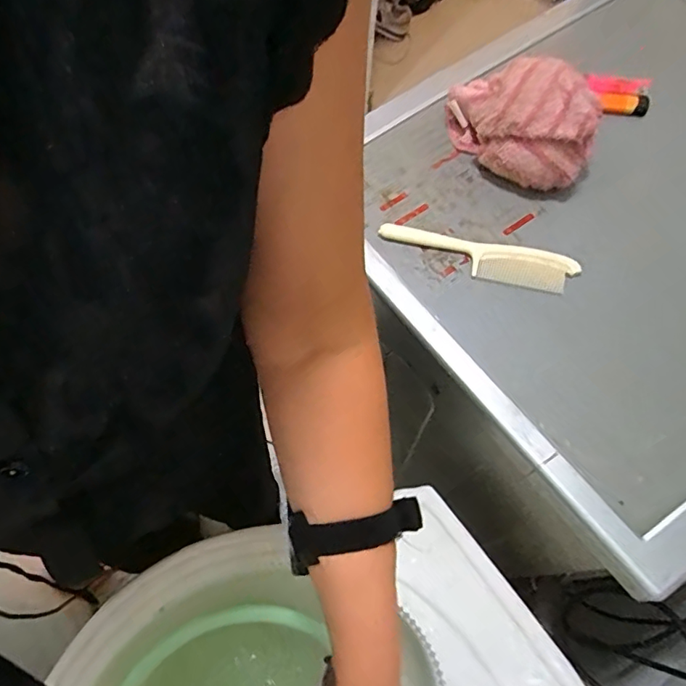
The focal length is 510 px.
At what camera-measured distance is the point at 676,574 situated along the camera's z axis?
1.335ft

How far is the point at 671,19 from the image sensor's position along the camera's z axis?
0.744 m

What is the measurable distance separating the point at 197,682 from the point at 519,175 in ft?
2.039

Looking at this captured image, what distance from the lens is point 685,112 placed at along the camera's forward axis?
801 millimetres

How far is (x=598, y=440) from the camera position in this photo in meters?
0.464

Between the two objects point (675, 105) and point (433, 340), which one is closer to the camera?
point (433, 340)

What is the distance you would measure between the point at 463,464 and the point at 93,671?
17.00 inches

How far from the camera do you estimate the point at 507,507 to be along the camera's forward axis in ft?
1.769

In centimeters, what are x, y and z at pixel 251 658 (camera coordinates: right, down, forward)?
(-9.6, 33.3, 51.0)

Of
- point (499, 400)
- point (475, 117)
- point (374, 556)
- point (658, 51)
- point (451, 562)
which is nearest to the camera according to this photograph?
point (374, 556)

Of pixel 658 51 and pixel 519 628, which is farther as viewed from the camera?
pixel 658 51

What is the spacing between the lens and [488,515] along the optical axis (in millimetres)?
582

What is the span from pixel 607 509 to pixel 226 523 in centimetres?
35.3

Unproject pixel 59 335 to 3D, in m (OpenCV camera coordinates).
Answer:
(-0.106, -0.003, 0.183)

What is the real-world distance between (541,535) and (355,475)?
294 mm

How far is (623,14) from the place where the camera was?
0.827m

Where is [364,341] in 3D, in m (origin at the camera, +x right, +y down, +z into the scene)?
(0.012, 0.000, 0.317)

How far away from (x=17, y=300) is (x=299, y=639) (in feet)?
1.587

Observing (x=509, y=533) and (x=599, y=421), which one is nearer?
(x=599, y=421)

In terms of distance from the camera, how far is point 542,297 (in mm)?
529

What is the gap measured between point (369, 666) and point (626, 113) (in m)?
0.623

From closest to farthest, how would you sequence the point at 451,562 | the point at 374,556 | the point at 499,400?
the point at 374,556, the point at 499,400, the point at 451,562

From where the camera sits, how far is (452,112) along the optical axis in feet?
1.971
